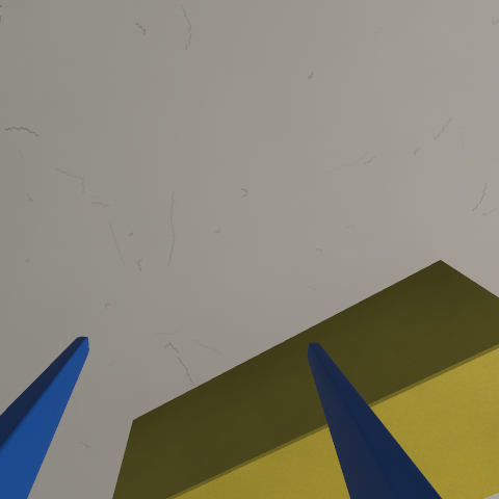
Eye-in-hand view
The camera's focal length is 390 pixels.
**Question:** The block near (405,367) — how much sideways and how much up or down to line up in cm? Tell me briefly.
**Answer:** About 6.5 cm to the right and 0.9 cm down.

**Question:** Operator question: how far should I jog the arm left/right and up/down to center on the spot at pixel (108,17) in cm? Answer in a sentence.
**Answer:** Shift it 3.1 cm to the left and 9.7 cm up.

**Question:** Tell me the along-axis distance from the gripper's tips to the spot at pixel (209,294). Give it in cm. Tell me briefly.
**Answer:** Estimated 4.8 cm.

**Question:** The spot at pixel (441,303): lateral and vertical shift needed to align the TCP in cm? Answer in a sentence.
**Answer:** It needs 8.4 cm to the right and 0.3 cm up.

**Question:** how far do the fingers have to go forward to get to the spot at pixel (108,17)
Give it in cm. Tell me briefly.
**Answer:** About 4.8 cm, forward only.

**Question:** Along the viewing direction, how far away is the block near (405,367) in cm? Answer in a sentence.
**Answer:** The block near (405,367) sits about 12.3 cm away.

